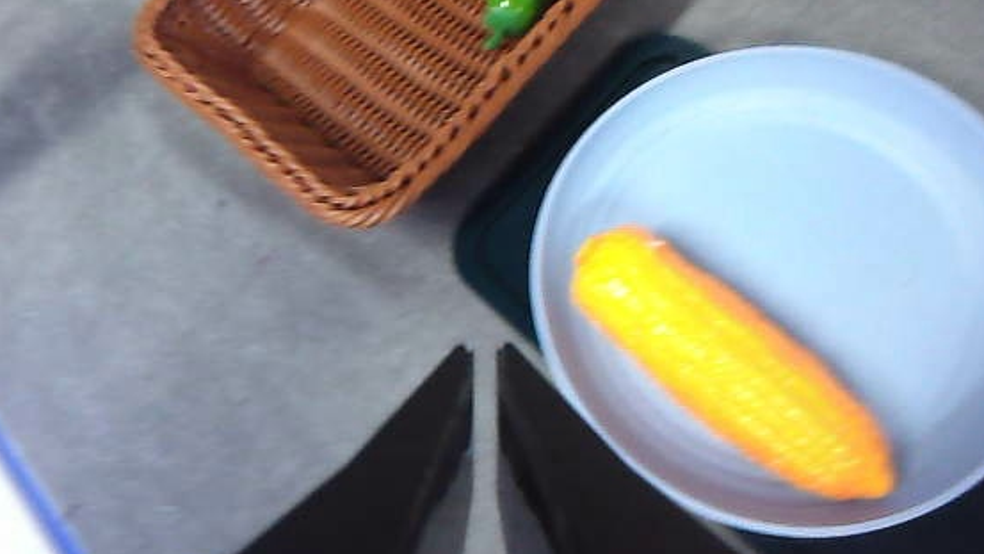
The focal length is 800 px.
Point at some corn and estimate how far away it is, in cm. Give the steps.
Pixel: (744, 378)
Edges: (697, 415), (773, 323)
Size in pixels = √((773 - 697)² + (415 - 323)²) = 119 px
True size ≈ 4.5 cm
Depth = focal length × true size / size in pixels = 800 × 4.5 / 119 = 30.3 cm
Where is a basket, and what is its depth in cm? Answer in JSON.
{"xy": [330, 52], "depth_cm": 44.0}
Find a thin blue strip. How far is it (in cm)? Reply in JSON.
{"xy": [41, 506], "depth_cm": 37.9}
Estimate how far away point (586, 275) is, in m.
0.316
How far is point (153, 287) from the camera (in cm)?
41.6
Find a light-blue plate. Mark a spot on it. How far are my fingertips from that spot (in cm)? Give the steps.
Where the fingertips would meet: pixel (486, 368), depth ≈ 12.3 cm
Light-blue plate: pixel (819, 177), depth ≈ 35.4 cm
Ahead = object depth - fingertip depth = 35.4 - 12.3 = 23.1 cm
Right of the fingertips ≈ 14.8 cm
Down from the fingertips ≈ -2.9 cm
Distance = √(ahead² + right² + down²) = √(23.1² + 14.8² + (-2.9)²) = 27.6 cm
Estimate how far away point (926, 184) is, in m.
0.339
